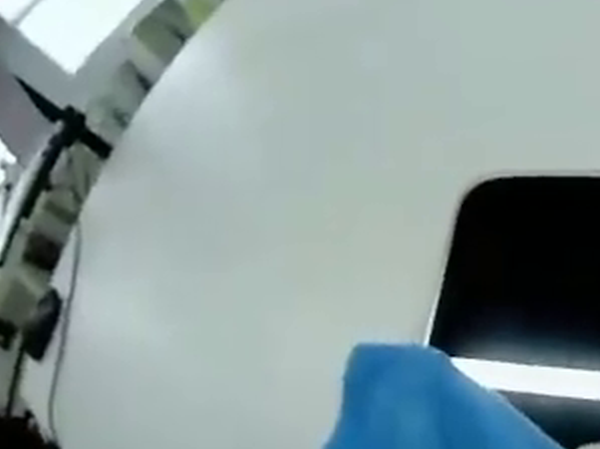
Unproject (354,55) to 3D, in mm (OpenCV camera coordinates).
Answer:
(34, -134, 313)

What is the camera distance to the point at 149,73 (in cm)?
443.3

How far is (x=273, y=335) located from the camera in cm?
20.5

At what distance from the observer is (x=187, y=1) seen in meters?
3.506

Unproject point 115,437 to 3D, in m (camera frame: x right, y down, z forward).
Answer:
(-0.148, 0.144, 0.266)

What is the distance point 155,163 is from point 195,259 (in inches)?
8.86

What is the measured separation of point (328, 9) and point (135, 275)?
0.321m

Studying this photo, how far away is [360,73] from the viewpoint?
0.953ft

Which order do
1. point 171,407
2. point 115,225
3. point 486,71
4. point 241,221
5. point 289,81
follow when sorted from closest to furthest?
point 486,71 → point 171,407 → point 241,221 → point 289,81 → point 115,225

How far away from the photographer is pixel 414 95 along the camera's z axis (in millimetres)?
238

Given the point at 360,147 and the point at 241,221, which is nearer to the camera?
the point at 360,147

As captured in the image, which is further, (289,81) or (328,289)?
(289,81)

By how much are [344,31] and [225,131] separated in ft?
0.446

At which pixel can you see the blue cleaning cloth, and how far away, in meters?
(428, 447), 0.100 meters

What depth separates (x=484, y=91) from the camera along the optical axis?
0.205 meters

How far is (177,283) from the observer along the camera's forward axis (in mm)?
296

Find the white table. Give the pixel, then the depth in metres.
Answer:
(358, 123), 0.255 metres

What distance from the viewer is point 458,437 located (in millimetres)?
98

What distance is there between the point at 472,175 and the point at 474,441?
12.2 centimetres
